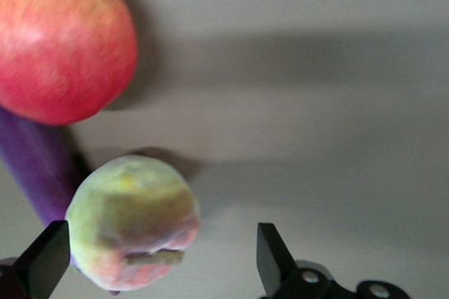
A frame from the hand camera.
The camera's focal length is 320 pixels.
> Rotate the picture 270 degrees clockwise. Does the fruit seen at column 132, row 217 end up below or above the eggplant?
Above.
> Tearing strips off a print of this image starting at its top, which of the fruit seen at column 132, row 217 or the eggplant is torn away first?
The eggplant.
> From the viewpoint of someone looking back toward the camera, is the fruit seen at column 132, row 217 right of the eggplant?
No.
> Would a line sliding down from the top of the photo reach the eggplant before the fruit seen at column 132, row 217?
Yes.
